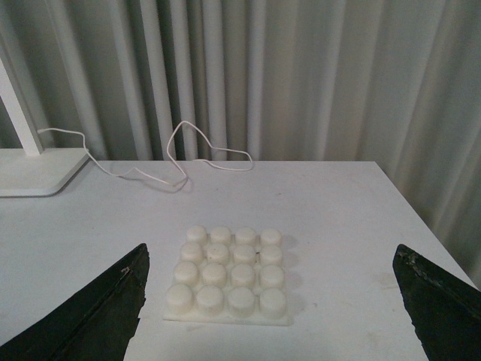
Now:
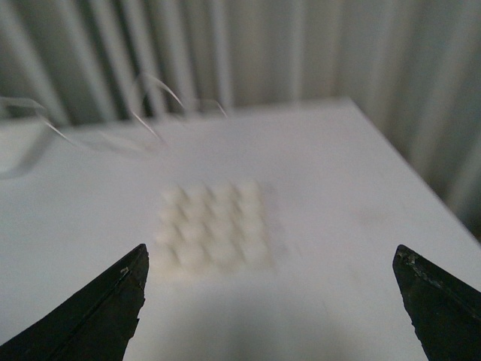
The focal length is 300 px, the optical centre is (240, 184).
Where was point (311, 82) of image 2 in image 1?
[337, 139]
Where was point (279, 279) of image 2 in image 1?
[295, 333]
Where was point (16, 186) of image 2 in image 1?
[50, 207]
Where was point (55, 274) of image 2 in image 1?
hidden
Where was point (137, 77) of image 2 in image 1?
[174, 119]
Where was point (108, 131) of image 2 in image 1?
[140, 165]
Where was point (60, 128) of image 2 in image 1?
[98, 160]
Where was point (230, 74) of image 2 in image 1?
[261, 124]
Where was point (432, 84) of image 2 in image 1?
[458, 153]
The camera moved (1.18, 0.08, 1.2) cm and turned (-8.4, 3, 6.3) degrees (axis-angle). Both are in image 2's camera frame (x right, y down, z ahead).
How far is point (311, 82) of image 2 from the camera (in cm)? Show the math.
In image 1: (337, 139)
Lens distortion: small
Corrected for the turn = (337, 139) rotated by (8.4, -3, -6.3) degrees = (315, 84)
Disparity in x = 315 − 311 = 4 px, too small to triangulate
Estimated depth ≈ 59.0 cm
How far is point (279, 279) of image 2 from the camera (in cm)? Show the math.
In image 1: (295, 333)
Lens distortion: small
Corrected for the turn = (295, 333) rotated by (8.4, -3, -6.3) degrees = (289, 275)
Disparity in x = 289 − 279 = 10 px
Pixels from centre = 289 − 240 = 49 px
Depth = (focal length × move right − pixels from centre × move ahead) ÷ disparity = (300 × 1.18 − 49 × 1.2) ÷ 10 = (354 − 58.8) ÷ 10 = 295.2 ÷ 10 = 29.5 cm
